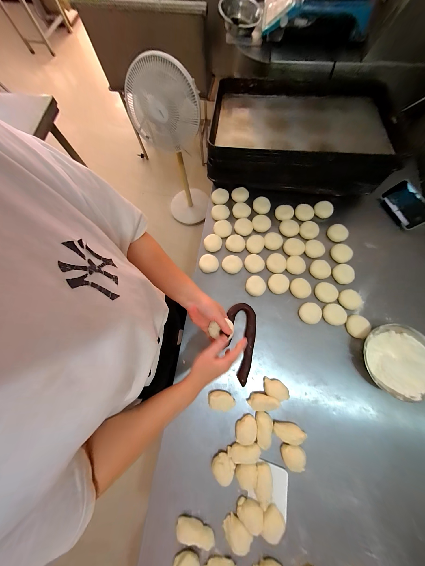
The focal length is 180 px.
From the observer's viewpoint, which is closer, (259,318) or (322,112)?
(259,318)

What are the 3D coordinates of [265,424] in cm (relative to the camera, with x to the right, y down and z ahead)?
(14.2, 37.9, 49.1)

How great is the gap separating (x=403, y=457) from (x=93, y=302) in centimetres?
84.7

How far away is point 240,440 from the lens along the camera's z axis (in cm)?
47.8

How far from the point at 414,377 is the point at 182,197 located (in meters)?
1.726

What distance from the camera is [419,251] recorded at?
61.7 centimetres

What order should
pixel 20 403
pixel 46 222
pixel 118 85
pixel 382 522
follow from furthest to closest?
pixel 118 85
pixel 382 522
pixel 46 222
pixel 20 403

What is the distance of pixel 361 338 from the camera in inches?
21.31

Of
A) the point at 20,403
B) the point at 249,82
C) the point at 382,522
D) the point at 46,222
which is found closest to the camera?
the point at 20,403

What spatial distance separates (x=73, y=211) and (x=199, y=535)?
0.722 meters

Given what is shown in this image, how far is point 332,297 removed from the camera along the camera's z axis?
0.571m

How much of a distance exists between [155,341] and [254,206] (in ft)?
1.930

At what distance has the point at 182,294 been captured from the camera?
40.5cm

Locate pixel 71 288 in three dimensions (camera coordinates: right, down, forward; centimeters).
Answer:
(-14.6, 0.6, 18.9)

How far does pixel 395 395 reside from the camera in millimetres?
474

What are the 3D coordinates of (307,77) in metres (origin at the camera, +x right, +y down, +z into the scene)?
(0.350, -0.756, 0.675)

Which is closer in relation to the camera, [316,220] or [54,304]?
[54,304]

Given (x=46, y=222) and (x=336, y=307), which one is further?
(x=336, y=307)

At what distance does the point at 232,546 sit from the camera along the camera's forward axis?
1.389 feet

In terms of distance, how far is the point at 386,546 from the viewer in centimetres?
42.5

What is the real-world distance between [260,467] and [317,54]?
129.0cm

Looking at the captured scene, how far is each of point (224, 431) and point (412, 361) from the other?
549 mm

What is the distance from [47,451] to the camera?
177 millimetres
